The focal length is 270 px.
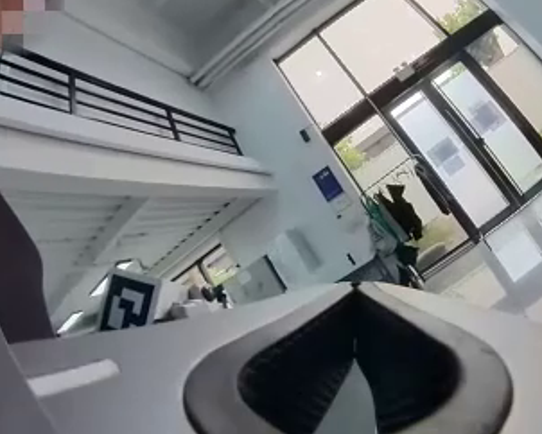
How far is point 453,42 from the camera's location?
9.053 ft

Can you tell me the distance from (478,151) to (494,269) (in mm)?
1783

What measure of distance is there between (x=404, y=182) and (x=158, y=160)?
9.341 feet

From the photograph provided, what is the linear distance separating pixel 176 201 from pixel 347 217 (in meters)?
2.192

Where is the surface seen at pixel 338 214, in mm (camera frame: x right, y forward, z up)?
(879, 3575, 18)

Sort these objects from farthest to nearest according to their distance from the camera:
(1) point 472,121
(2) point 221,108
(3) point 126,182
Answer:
(2) point 221,108 > (1) point 472,121 > (3) point 126,182

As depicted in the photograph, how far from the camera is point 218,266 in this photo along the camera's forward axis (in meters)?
5.044

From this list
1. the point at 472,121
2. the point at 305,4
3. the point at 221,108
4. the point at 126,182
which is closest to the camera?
the point at 126,182

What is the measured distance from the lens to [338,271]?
11.817 feet

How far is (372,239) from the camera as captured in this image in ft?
10.934

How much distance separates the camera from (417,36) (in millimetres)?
3052

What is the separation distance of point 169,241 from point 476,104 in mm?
5127

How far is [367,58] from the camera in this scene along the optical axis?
11.421ft

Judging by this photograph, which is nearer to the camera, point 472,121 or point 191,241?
point 472,121

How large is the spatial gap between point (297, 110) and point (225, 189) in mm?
1671

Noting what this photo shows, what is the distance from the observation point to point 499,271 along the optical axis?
1865mm

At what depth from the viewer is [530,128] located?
2.391 metres

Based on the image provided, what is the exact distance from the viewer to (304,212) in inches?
150.34

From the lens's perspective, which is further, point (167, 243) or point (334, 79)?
point (167, 243)

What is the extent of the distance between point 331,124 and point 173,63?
2.687 m

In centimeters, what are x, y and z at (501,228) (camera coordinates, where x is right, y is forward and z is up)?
(278.7, 262.1, -30.2)

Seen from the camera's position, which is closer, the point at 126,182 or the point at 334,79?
the point at 126,182

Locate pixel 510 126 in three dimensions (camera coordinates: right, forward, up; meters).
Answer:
(3.169, 2.552, 1.094)
